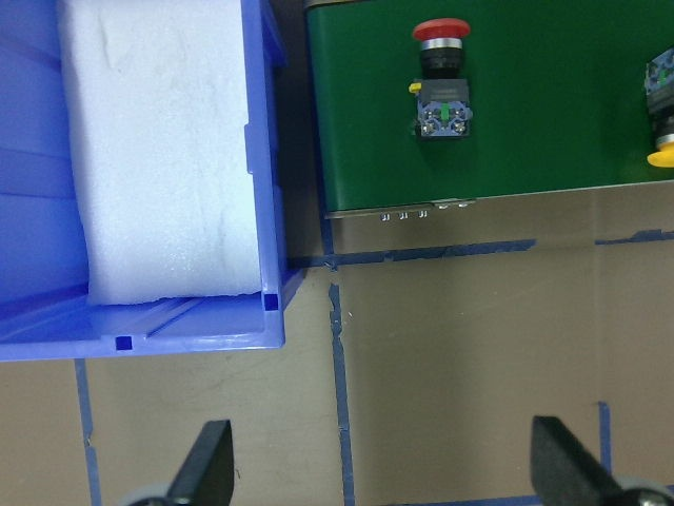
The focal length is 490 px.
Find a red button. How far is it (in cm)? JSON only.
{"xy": [445, 26], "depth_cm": 33.5}
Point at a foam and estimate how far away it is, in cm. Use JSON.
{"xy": [155, 71], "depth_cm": 39.8}
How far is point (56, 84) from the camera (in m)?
0.396
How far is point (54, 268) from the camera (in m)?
0.379
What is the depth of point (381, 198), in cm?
36.1
